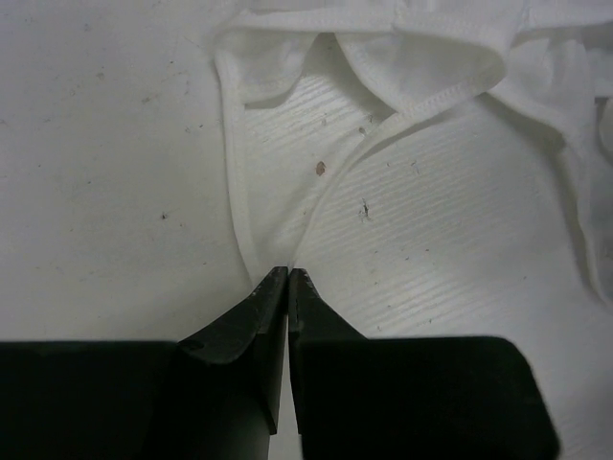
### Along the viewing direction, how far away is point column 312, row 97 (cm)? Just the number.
16.1

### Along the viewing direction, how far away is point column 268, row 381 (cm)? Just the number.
8.4

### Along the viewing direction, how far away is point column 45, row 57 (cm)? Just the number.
15.0

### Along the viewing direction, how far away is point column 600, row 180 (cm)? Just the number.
17.7

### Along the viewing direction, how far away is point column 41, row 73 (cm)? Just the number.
15.1

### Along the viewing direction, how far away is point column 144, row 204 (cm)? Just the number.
15.9

